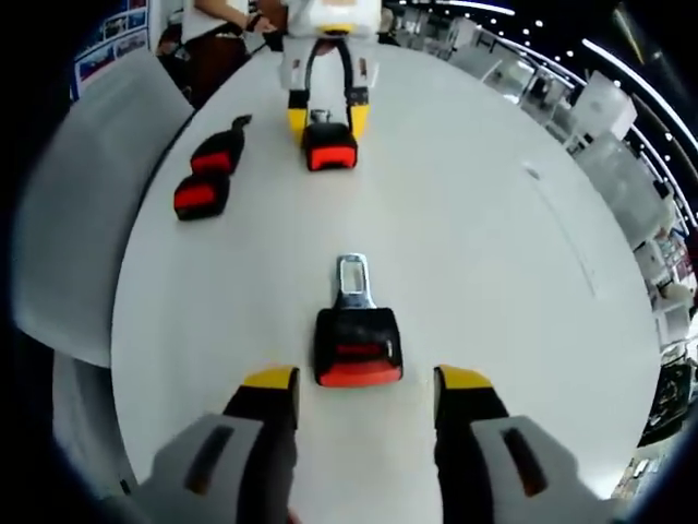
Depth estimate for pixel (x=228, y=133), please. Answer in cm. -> The depth is 20.1 centimeters.
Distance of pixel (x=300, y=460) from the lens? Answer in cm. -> 10.2 centimeters or so.
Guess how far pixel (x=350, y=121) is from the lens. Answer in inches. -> The camera is 8.4 inches from pixel (x=350, y=121).
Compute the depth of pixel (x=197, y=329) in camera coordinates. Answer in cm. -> Maybe 13.2 centimeters.
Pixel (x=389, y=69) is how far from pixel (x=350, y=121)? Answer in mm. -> I'd say 575 millimeters.
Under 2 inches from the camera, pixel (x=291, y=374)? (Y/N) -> N
